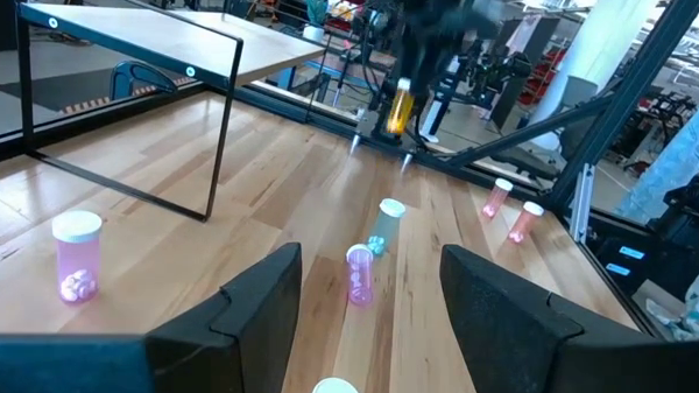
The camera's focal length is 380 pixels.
How far is the point at <668, 98> from where the picture was taken? Measure in inches. Use a full sentence. The z-distance from the camera to the point at <668, 98> is 167.7 inches.
How far is the point at <682, 138> from where the picture was taken? Measure in inches. Use a full sentence. The z-distance from the camera to the point at <682, 138> is 114.7 inches.
How far is the point at <331, 112> from where the picture was taken? Measure in inches. Use a full sentence. The z-distance from the camera to the point at <331, 112> is 31.8 inches.
How far is the point at <152, 316> from where the picture was taken? Measure in inches. Use a full sentence. The z-distance from the camera to the point at <152, 316> is 10.5 inches.
How far is the point at <472, 323> from where the picture was taken? Measure in inches. Use a full sentence. The z-distance from the camera to the point at <472, 323> is 3.4 inches.
How far is the point at <14, 174> from where the picture was taken? Measure in inches. Use a full sentence. The z-distance from the camera to the point at <14, 174> is 13.7 inches.
How much distance separates the camera from the point at <487, 187>? Measure in inches. Use a full sentence. The point at <487, 187> is at a depth of 29.5 inches.
